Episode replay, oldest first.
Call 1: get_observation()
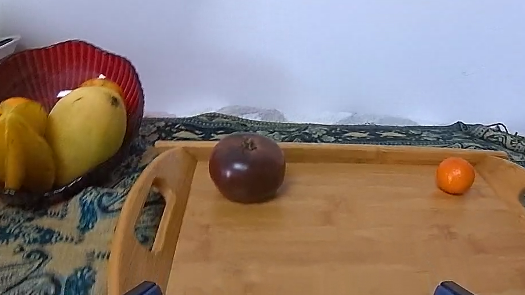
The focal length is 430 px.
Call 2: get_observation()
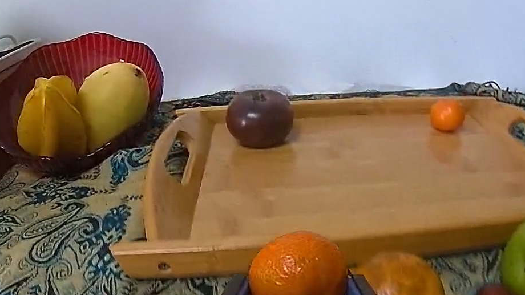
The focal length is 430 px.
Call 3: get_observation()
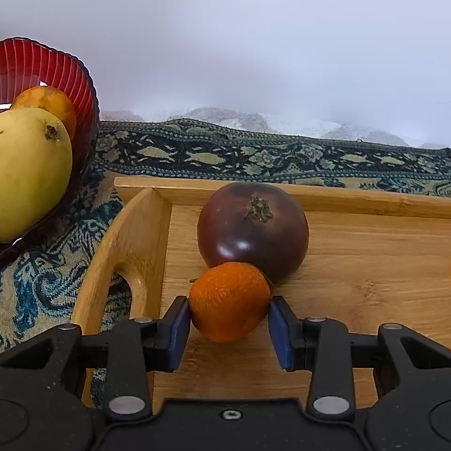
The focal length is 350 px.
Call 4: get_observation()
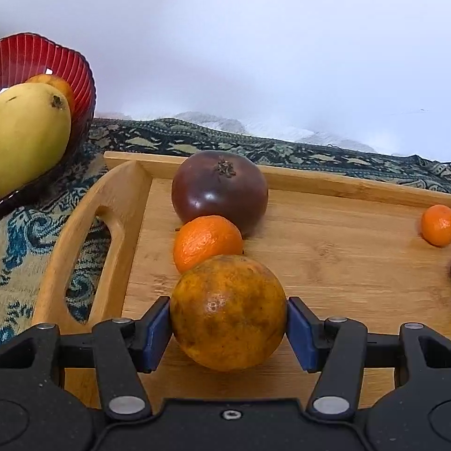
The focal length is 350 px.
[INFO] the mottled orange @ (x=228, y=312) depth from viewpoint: 124 mm
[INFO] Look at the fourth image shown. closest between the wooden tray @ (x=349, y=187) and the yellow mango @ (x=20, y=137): the yellow mango
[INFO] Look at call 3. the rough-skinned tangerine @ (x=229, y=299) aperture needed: 36 mm
